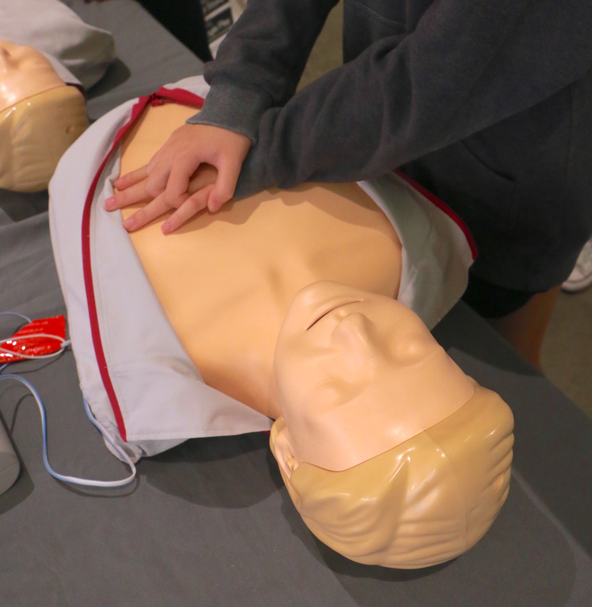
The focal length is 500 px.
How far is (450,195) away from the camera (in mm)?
810

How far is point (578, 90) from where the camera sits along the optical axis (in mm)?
583

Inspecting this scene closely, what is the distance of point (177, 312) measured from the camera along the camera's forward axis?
25.3 inches

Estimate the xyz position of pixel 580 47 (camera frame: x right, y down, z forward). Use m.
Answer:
(0.25, -0.23, 0.44)

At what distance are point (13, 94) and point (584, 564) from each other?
113cm

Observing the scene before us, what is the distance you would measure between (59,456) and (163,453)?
155 millimetres

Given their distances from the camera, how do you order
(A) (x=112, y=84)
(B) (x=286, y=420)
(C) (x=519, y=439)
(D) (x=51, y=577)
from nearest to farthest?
(B) (x=286, y=420) < (D) (x=51, y=577) < (C) (x=519, y=439) < (A) (x=112, y=84)

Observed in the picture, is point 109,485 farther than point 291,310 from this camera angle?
Yes

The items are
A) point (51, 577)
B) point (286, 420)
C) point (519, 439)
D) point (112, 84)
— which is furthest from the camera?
point (112, 84)

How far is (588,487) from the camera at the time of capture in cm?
75

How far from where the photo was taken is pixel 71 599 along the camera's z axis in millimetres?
644

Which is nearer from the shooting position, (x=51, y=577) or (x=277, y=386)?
(x=277, y=386)

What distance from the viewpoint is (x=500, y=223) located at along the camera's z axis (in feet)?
2.53

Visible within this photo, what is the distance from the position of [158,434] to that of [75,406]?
255 millimetres

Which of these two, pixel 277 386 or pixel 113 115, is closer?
pixel 277 386

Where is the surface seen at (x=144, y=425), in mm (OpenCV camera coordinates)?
(-188, 150, 613)

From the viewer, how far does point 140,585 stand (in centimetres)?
65

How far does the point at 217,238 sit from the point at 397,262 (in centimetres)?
25

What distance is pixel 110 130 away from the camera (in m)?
0.77

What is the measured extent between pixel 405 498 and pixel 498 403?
0.46 ft

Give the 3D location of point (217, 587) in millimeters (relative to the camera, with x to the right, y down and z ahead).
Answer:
(-104, 375, 653)

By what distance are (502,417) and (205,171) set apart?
0.48 meters

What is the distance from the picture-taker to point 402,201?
711 millimetres
